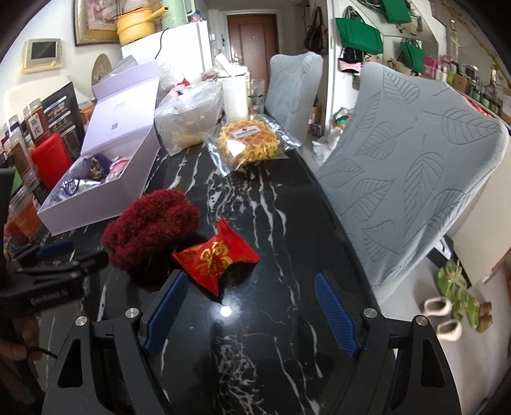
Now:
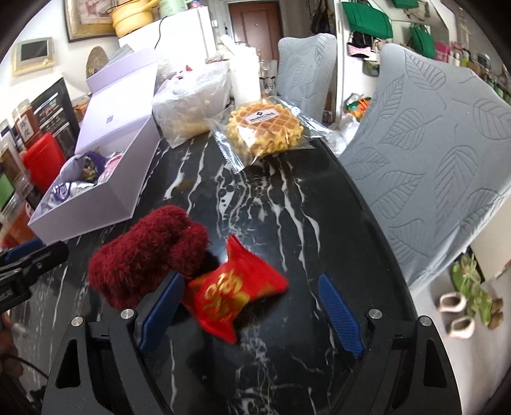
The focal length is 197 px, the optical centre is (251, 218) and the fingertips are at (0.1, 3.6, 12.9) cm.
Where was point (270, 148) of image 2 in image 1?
[251, 157]
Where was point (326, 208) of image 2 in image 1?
[294, 205]
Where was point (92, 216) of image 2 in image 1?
[99, 210]
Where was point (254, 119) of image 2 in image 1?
[239, 134]
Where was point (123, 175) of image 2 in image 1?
[129, 176]
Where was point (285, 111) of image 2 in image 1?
[265, 128]
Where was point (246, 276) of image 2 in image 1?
[230, 246]
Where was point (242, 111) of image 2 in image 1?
[230, 127]
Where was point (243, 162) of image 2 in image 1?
[229, 168]
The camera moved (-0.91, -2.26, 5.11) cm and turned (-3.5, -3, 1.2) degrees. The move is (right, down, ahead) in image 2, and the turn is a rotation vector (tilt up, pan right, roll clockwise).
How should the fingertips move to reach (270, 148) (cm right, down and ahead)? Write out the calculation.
Same point in image 1: (251, 157)
Lens distortion: too large to triangulate
Depth by eye ≈ 20.6 cm
Right of the camera ≈ 2.1 cm
Down from the camera ≈ -7.7 cm
Offset = (right, down, depth) - fingertips = (2.1, -7.7, 20.6) - (0.1, 3.6, 12.9) = (2.0, -11.3, 7.7) cm
Between the fingers? no
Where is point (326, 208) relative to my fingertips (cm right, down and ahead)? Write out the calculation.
Same point in image 1: (294, 205)
Lens distortion: too large to triangulate
Depth by eye ≈ 17.9 cm
Right of the camera ≈ 7.2 cm
Down from the camera ≈ -0.9 cm
Offset = (right, down, depth) - fingertips = (7.2, -0.9, 17.9) - (0.1, 3.6, 12.9) = (7.1, -4.5, 5.0) cm
Between the fingers? no
